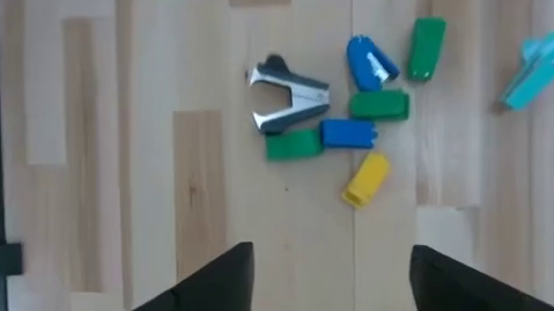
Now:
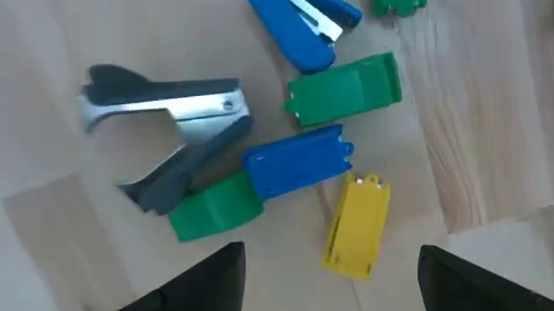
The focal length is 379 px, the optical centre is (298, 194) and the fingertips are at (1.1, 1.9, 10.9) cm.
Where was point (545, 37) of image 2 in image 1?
[489, 113]
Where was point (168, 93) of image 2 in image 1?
[295, 80]
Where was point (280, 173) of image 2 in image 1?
[337, 133]
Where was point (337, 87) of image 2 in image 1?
[377, 100]
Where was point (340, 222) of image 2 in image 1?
[357, 174]
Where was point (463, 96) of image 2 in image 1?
[441, 133]
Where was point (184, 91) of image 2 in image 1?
[302, 82]
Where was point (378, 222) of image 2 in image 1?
[377, 180]
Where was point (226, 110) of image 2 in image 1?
[318, 98]
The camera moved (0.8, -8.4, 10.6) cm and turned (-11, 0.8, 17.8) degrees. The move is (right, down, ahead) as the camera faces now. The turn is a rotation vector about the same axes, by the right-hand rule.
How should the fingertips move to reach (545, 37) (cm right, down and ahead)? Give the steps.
Same point in image 1: (489, 113)
Lens distortion: small
With the camera's turn undone = (489, 113) rotated by (11, -0.8, -17.8) degrees = (449, -25)
Disparity in x = 449 - 545 = -96 px
Pixels from centre = 449 - 298 = 151 px
Depth = (focal length * move right - pixels from centre * move ahead) / disparity = (379 * 0.8 - 151 * 10.6) / (-96) = (303.2 - 1600.6) / (-96) = -1297.4 / (-96) = 13.5 cm
Right of the camera = (x - centre x) * depth / focal length = (545 - 298) * 13.5 / 379 = 8.8 cm
Down from the camera = (y - centre y) * depth / focal length = (37 - 194) * 13.5 / 379 = -5.6 cm
Offset = (right, down, depth) - fingertips = (8.8, -5.6, 13.5) - (1.1, 1.9, 10.9) = (7.7, -7.5, 2.6) cm
Between the fingers? no
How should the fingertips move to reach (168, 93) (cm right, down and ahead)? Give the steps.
Same point in image 1: (295, 80)
Lens distortion: small
With the camera's turn undone = (295, 80) rotated by (11, -0.8, -17.8) degrees = (240, 4)
Disparity in y = 4 - 93 = -89 px
Pixels from centre = 4 - 194 = -190 px
Depth = (focal length * move down - pixels from centre * move ahead) / disparity = (379 * (-8.4) - (-190) * 10.6) / (-89) = (-3183.6 - (-2014)) / (-89) = -1169.6 / (-89) = 13.1 cm
Right of the camera = (x - centre x) * depth / focal length = (168 - 298) * 13.1 / 379 = -4.5 cm
Down from the camera = (y - centre y) * depth / focal length = (93 - 194) * 13.1 / 379 = -3.5 cm
Offset = (right, down, depth) - fingertips = (-4.5, -3.5, 13.1) - (1.1, 1.9, 10.9) = (-5.6, -5.4, 2.2) cm
Between the fingers? no
